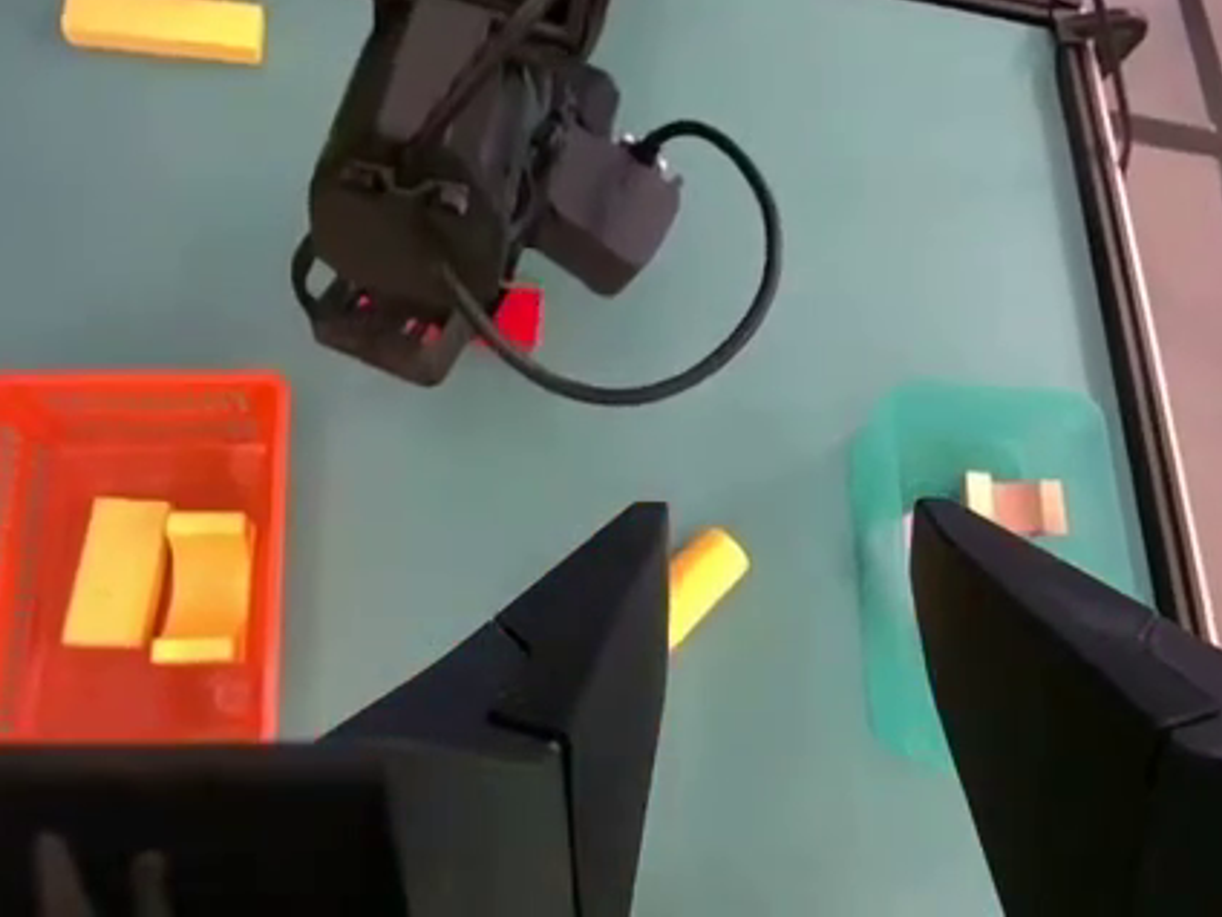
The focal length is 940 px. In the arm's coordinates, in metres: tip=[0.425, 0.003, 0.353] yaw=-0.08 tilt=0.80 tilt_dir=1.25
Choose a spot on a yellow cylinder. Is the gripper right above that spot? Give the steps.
Yellow cylinder: at (713, 560)
Going straight down, the gripper lands at: (560, 740)
Gap right in the picture ≈ 0.066 m
Gap up in the picture ≈ 0.082 m
Picture right, in the arm's axes = (cos(yaw), sin(yaw)) = (cos(-0.08), sin(-0.08)) = (0.997, -0.080)
Picture up, in the arm's axes = (-sin(yaw), cos(yaw)) = (0.080, 0.997)
Move = gap right * picture right + gap up * picture up = 0.066 * (0.997, -0.080) + 0.082 * (0.080, 0.997) = (0.072, 0.076) m
New position = tip + move = (0.425, 0.003) + (0.072, 0.076) = (0.497, 0.079) m
Distance to move = sqrt(0.072^2 + 0.076^2) = 0.105 m
Lined up (within 0.02 m)? 0.105 >= 0.02, so no
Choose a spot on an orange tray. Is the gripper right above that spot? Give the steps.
Orange tray: at (136, 436)
Going straight down, the gripper lands at: (560, 740)
Gap right in the picture ≈ -0.196 m
Gap up in the picture ≈ 0.121 m
Picture right, in the arm's axes = (cos(yaw), sin(yaw)) = (cos(-0.08), sin(-0.08)) = (0.997, -0.080)
Picture up, in the arm's axes = (-sin(yaw), cos(yaw)) = (0.080, 0.997)
Move = gap right * picture right + gap up * picture up = -0.196 * (0.997, -0.080) + 0.121 * (0.080, 0.997) = (-0.186, 0.136) m
New position = tip + move = (0.425, 0.003) + (-0.186, 0.136) = (0.239, 0.139) m
Distance to move = sqrt((-0.186)^2 + 0.136^2) = 0.230 m
Lined up (within 0.02 m)? 0.230 >= 0.02, so no
